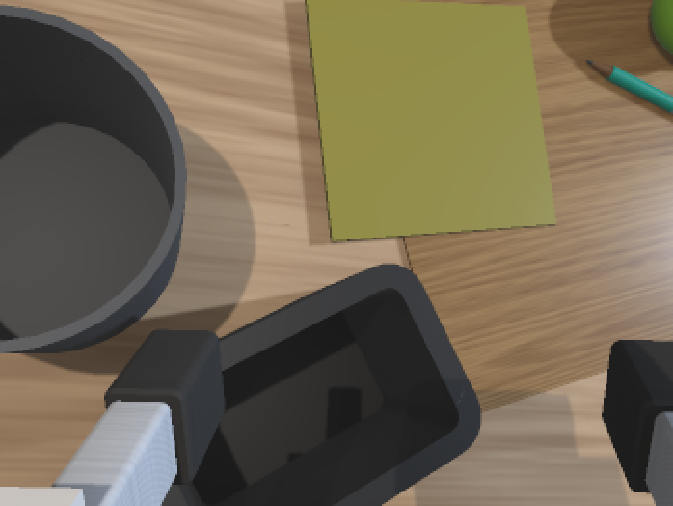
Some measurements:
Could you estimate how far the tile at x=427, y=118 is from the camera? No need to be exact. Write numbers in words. Thirteen inches.
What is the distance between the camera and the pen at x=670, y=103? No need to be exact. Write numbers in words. Fourteen inches.
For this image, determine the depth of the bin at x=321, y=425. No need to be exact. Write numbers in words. Twelve inches.
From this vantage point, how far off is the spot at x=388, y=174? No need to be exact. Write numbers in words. Twelve inches.
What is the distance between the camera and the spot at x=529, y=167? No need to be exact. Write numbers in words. Thirteen inches.
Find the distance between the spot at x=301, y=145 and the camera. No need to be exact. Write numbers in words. Twelve inches.
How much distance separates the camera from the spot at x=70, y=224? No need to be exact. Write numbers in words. Eleven inches.
